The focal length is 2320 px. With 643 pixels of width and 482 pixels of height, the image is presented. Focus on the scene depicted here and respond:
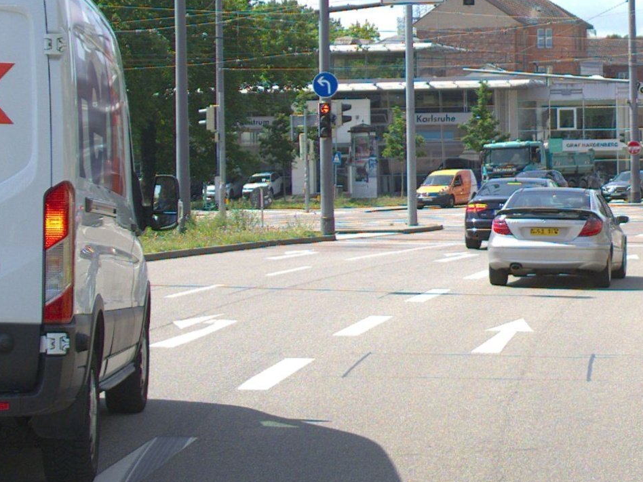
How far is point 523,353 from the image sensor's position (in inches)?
805

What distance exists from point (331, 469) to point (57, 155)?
3.05 m

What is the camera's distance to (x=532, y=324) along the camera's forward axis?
24.3 meters

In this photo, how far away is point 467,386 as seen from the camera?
17188 mm

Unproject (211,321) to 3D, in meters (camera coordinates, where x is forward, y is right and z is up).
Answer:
(24.16, -1.13, -0.83)

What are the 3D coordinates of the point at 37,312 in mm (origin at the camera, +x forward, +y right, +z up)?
(10017, -1213, -306)

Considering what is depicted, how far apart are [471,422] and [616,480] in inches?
116

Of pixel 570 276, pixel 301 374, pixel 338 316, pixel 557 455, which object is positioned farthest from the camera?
pixel 570 276

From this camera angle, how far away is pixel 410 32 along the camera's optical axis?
54081mm

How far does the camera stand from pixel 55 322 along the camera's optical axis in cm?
1008

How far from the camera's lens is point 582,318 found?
25.4 meters

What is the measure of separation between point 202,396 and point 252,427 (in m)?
1.95

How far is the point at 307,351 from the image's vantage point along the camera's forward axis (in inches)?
804

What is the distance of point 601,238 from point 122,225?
66.0ft

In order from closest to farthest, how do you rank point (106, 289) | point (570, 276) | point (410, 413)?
point (106, 289), point (410, 413), point (570, 276)

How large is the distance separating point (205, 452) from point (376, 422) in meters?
1.95

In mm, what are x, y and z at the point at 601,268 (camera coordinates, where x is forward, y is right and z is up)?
(31836, 3849, -381)

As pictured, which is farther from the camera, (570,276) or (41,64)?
(570,276)

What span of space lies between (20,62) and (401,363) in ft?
31.1

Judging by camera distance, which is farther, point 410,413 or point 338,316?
point 338,316

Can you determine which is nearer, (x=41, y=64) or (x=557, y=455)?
(x=41, y=64)

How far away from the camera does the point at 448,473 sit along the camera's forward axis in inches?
478

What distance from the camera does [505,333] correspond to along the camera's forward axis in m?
22.7
